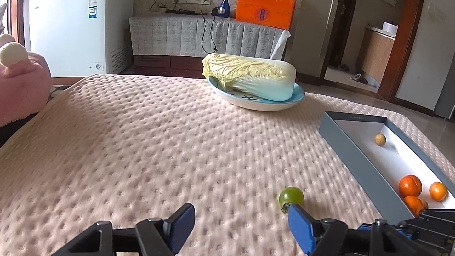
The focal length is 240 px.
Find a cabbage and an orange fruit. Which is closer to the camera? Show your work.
Cabbage: at (268, 79), depth ≈ 43.8 cm
Orange fruit: at (409, 185), depth ≈ 27.4 cm
Compare the depths: 27.4 < 43.8
Answer: orange fruit
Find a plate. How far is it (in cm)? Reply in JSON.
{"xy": [298, 93], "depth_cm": 48.0}
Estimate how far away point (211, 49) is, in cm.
163.0
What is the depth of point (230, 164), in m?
0.306
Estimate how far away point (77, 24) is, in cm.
120.4
